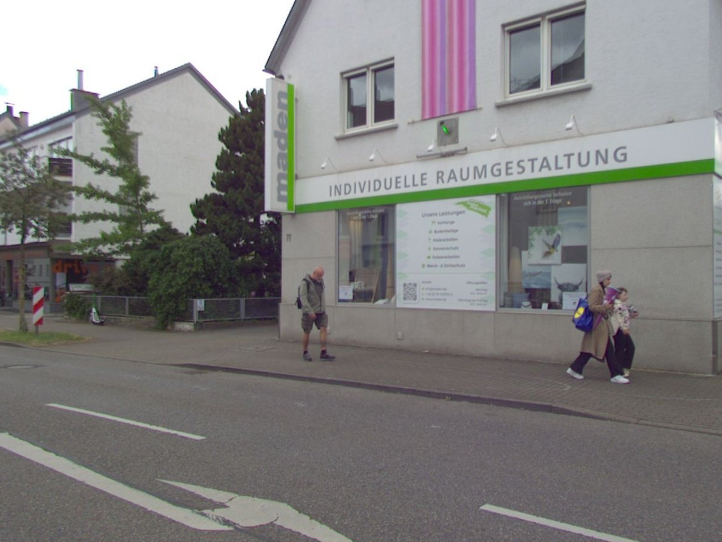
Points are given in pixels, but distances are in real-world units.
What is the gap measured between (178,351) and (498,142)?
8.41m

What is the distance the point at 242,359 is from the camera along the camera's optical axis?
40.2ft

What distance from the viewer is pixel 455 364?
35.2ft

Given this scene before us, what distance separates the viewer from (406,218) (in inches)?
501

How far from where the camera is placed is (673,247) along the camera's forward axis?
9.39m

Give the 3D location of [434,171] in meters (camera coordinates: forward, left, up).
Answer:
(12.27, -1.49, 1.96)

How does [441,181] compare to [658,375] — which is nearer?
[658,375]

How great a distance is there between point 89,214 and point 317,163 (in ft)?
61.5

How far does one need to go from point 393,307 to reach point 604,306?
5183mm

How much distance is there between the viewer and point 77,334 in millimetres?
18685

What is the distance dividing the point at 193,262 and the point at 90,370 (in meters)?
7.75

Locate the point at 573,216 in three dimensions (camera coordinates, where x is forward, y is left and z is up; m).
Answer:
(10.88, -3.84, 0.95)

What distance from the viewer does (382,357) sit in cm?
1175

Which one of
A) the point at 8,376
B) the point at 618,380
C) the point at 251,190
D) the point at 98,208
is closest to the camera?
the point at 618,380

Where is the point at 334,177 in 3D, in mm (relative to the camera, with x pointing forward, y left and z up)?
(14100, 615, 2098)

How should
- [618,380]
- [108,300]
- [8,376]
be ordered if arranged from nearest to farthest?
[618,380] → [8,376] → [108,300]

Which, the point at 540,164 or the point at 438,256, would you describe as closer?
the point at 540,164

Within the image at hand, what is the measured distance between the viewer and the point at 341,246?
1422 cm

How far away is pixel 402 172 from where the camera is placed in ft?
42.0

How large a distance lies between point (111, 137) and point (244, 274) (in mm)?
8999

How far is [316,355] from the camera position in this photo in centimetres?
1170

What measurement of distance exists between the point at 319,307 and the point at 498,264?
136 inches

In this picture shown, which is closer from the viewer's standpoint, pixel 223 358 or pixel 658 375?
pixel 658 375
